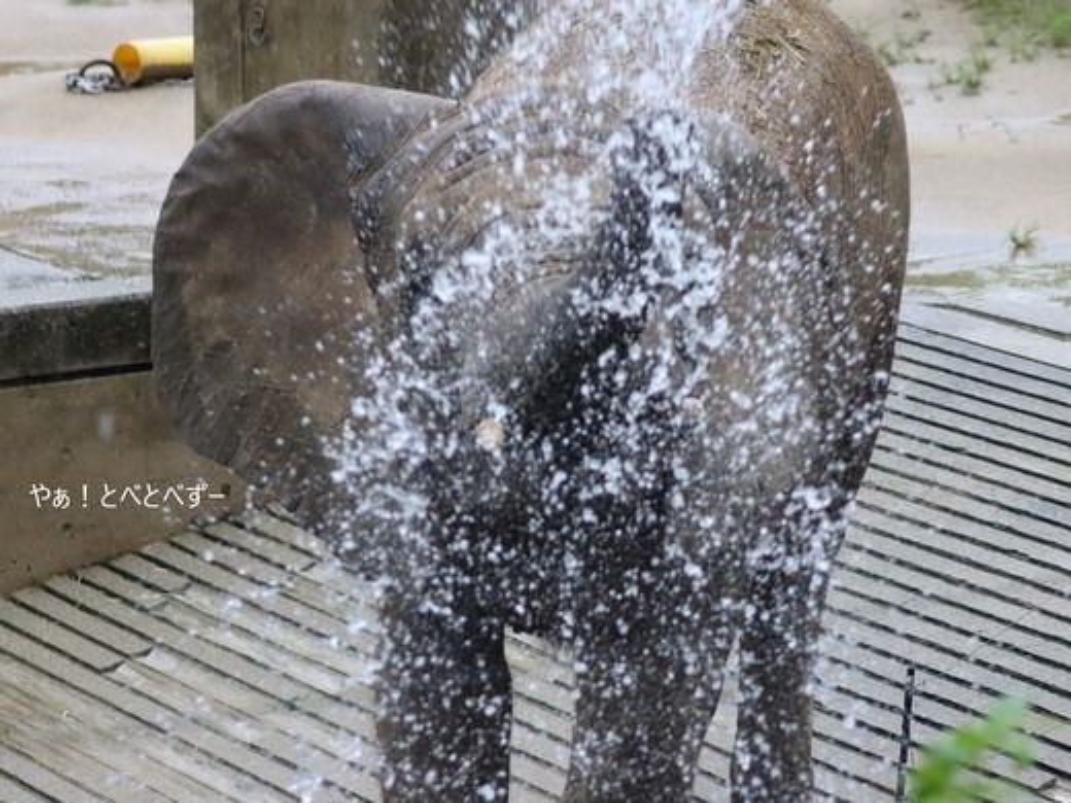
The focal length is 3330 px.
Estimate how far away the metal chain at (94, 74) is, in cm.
1624.9
